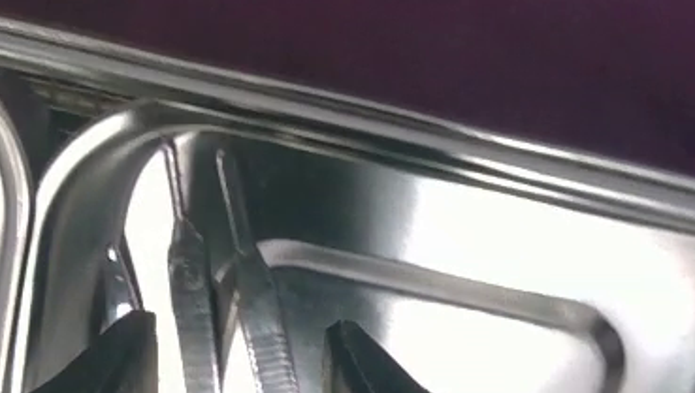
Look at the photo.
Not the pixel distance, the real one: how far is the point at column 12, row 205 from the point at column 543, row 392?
The actual distance between the point at column 12, row 205 and the point at column 543, row 392 is close to 12.9 cm.
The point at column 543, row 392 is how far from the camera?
In camera coordinates, the point at column 543, row 392 has a depth of 19.2 cm.
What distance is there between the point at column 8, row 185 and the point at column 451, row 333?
The point at column 451, row 333 lies at a distance from the point at column 8, row 185 of about 10.6 cm.
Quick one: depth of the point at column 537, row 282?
The point at column 537, row 282 is at a depth of 18.7 cm.
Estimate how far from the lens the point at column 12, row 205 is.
The camera depth at the point at column 12, row 205 is 17.5 cm.
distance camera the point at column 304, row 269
Relative to the camera, the point at column 304, row 269 sits at a depth of 18.4 cm.
